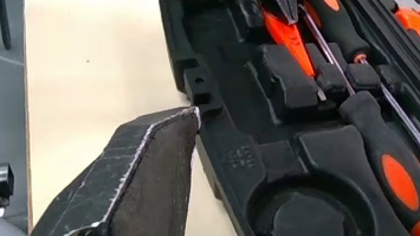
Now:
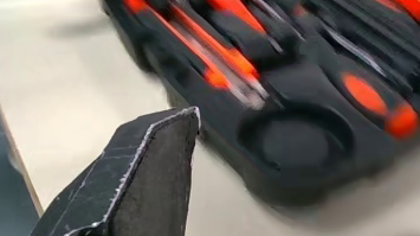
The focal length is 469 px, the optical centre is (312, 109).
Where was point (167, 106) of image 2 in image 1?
hidden
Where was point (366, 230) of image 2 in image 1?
out of view
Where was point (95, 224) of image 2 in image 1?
on the gripper
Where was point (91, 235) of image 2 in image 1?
on the gripper
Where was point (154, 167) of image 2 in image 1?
on the gripper
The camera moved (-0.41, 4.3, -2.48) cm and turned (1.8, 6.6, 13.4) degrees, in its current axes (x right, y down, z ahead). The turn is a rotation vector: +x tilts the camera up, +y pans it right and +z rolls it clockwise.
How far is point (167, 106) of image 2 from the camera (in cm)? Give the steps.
In image 1: hidden, so can't triangulate
Estimated depth: about 26.6 cm
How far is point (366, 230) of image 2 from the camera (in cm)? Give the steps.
In image 1: out of view, so can't triangulate
Estimated depth: about 21.2 cm
